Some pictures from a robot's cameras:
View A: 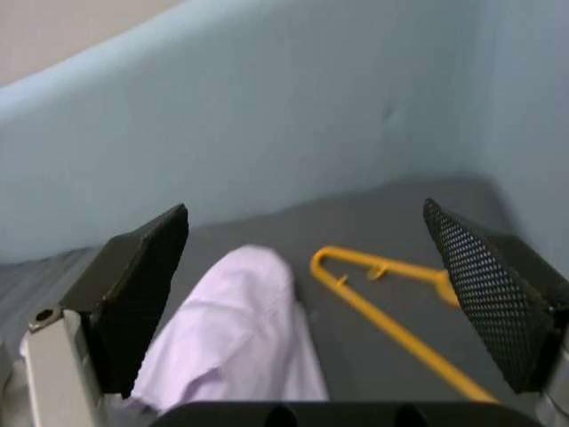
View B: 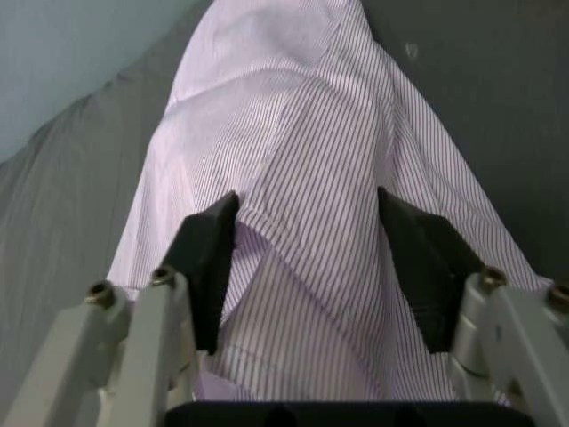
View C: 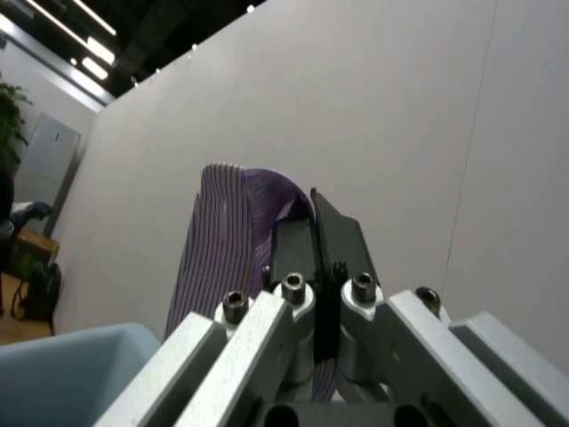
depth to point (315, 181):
89.5cm
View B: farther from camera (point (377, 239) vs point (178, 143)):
point (178, 143)
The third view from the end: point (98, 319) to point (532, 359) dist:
11.1cm
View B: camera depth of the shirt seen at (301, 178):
14.5cm
